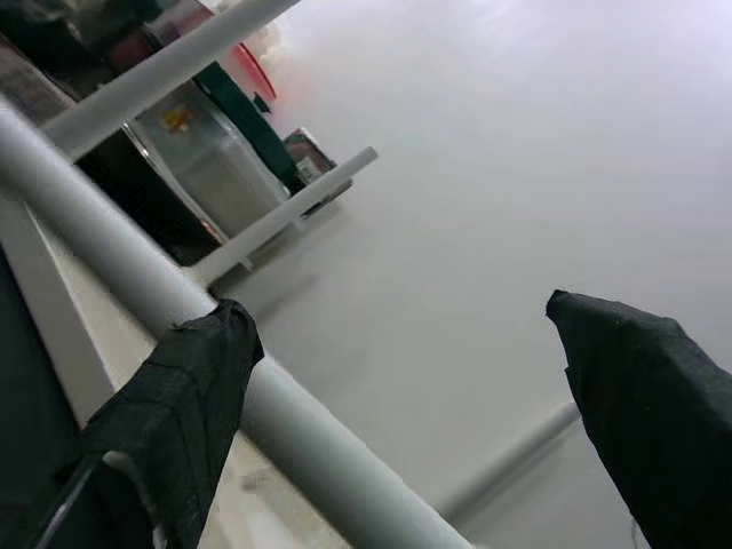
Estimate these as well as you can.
The range from the camera to point [240, 182] is 79.9 cm.
The range from the camera to point [435, 285] is 80.5 cm.
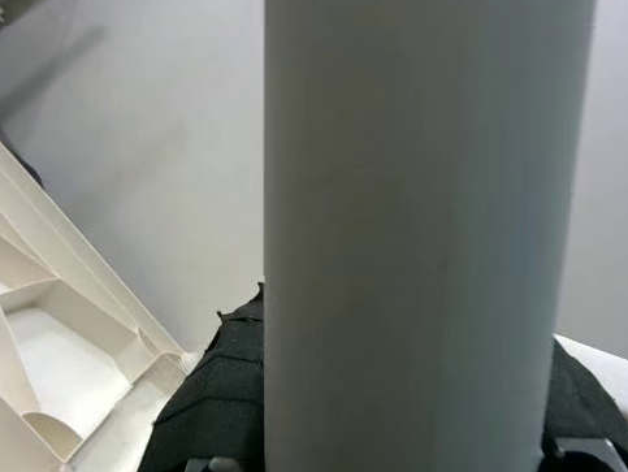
The range from the camera to point [48, 226] is 52.1 cm.
The range from the camera to the leg at [427, 256] is 5.7 cm.
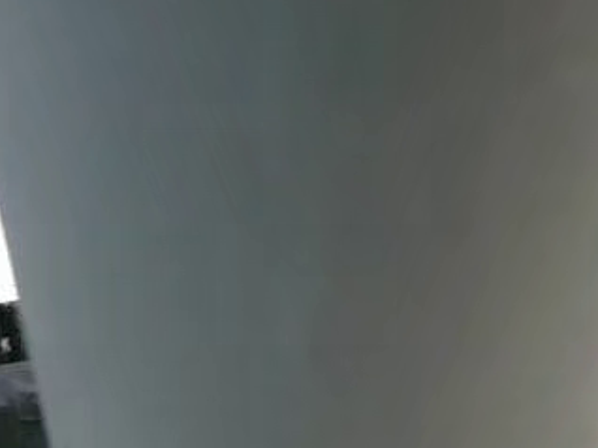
The range from the camera to the held leg at [377, 296] is 4.1 cm.
The range from the camera to point [369, 241] is 4.0 cm.
